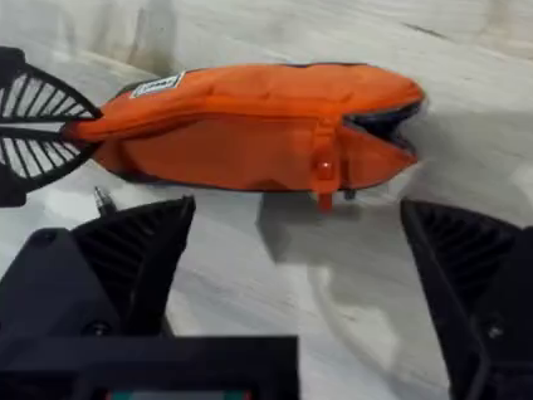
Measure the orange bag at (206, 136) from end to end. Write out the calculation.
True span ≈ 19.7 cm
Endpoints: (73, 136), (399, 136)
Span in the image = 399 − 73 = 326 px
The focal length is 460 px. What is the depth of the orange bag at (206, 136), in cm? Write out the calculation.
Distance = focal length × true span ÷ span in the image = 460 × 19.7 ÷ 326 = 27.8 cm
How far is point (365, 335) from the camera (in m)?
0.335
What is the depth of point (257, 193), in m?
0.351
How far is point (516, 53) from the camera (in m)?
0.305
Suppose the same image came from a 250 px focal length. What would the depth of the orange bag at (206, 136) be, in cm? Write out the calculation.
Distance = focal length × true span ÷ span in the image = 250 × 19.7 ÷ 326 = 15.1 cm
